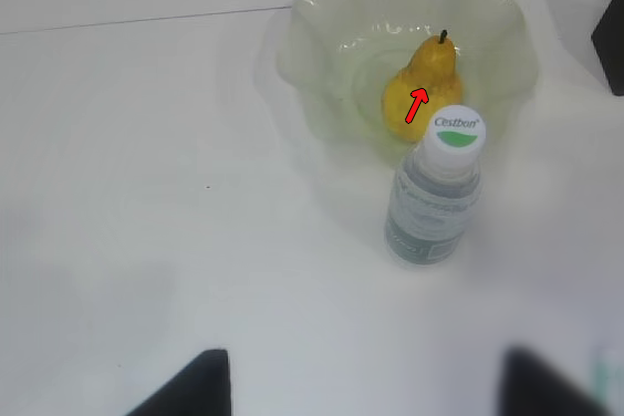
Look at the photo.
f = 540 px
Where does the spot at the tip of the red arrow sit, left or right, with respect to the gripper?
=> right
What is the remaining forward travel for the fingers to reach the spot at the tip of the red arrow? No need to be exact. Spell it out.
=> fourteen inches
